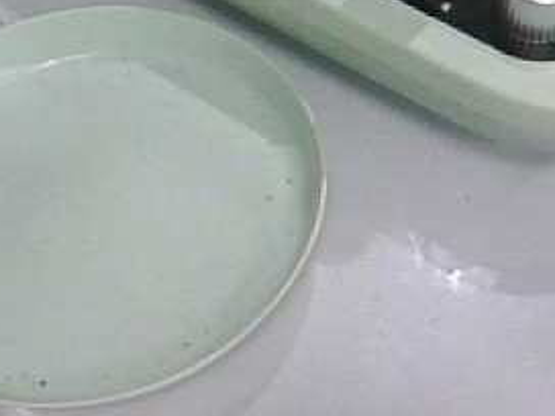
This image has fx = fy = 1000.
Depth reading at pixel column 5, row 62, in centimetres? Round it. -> 44
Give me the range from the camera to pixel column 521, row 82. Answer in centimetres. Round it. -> 36
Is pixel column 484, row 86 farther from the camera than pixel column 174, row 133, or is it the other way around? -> pixel column 174, row 133
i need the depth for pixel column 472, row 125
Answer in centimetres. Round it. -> 39
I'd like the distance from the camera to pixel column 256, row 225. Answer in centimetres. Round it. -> 40
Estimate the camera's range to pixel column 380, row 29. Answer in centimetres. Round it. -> 38
